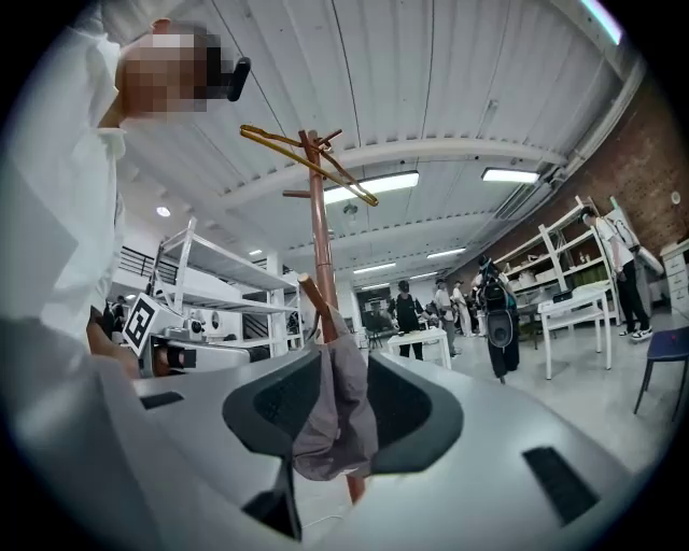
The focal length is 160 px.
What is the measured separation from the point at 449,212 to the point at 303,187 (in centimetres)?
297.9

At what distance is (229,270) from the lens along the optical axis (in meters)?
1.740

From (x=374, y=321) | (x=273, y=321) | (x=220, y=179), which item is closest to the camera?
(x=220, y=179)

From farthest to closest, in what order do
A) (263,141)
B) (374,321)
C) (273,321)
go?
(374,321) → (273,321) → (263,141)

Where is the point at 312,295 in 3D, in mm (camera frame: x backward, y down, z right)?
(-218, 31, -43)

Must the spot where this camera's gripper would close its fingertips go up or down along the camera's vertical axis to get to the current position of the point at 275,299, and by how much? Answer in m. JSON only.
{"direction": "down", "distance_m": 0.466}

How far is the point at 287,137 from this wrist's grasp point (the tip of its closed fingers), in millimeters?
1987

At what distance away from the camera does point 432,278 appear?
17.248 ft

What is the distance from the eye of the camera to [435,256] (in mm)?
4494

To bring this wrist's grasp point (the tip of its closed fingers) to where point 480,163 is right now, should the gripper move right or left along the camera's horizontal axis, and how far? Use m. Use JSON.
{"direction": "right", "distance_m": 2.055}

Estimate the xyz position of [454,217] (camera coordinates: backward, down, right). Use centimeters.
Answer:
(-317.0, -123.4, 250.0)

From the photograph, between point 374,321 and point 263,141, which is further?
point 374,321

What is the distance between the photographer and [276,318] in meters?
2.770

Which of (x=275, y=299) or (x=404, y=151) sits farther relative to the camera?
(x=275, y=299)

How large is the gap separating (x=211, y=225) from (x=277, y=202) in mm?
1388

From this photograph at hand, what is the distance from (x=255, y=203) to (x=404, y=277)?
15.022 ft

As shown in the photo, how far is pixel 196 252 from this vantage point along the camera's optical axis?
1180 mm

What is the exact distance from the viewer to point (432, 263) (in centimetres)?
505.3

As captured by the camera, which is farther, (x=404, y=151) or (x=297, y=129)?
(x=404, y=151)

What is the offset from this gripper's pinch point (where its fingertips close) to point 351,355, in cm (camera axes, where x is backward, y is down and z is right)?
(-10.6, 6.3, 1.7)

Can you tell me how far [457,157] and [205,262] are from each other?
3363 millimetres

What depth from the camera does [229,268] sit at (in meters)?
1.671

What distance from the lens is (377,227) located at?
3345mm

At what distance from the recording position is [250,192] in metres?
1.751

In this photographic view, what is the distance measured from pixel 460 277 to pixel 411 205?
3.865 meters

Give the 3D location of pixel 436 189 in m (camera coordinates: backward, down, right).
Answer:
(-2.351, -1.387, 1.549)

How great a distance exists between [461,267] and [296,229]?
17.768ft
